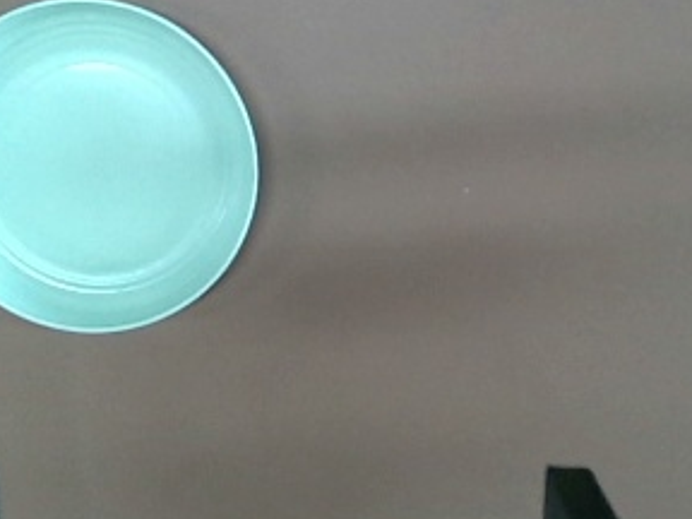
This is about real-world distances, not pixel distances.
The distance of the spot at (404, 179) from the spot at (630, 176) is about 136 millimetres.
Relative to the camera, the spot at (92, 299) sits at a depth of 569 millimetres.
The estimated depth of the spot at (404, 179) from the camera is 560 millimetres.
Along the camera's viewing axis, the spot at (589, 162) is 556 millimetres out.
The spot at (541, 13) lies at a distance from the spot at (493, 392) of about 237 millimetres.
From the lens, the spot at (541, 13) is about 531 millimetres away.
